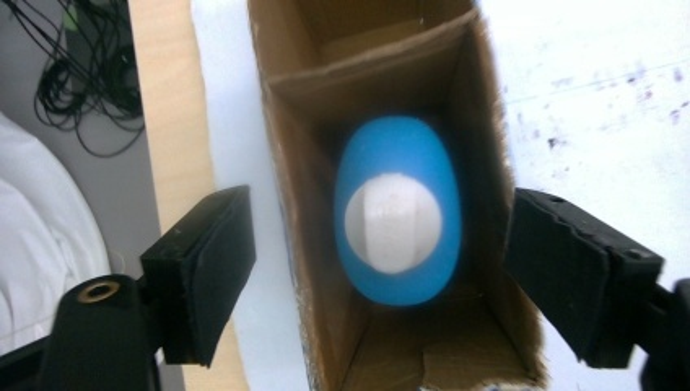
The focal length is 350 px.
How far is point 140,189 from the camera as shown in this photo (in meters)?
1.149

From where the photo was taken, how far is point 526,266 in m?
0.090

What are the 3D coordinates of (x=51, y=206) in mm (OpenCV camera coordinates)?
(-955, 33, 1137)

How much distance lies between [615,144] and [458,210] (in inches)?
8.65

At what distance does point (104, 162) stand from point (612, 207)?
53.78 inches

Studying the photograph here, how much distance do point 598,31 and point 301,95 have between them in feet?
0.876

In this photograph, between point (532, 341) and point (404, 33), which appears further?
point (404, 33)

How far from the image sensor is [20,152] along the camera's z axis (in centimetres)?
115.5

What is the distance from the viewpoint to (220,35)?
361 millimetres

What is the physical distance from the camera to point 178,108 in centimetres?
37.7

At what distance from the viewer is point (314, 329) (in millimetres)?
159

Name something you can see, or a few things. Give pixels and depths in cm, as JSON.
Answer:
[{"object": "blue bottle", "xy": [397, 210], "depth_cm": 11.2}]

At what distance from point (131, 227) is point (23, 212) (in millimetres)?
321

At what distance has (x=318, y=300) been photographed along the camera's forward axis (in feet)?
0.550

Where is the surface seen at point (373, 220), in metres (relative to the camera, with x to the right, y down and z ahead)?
(0.009, 0.008, 0.112)

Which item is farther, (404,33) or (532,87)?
(404,33)

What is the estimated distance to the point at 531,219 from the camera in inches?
3.40
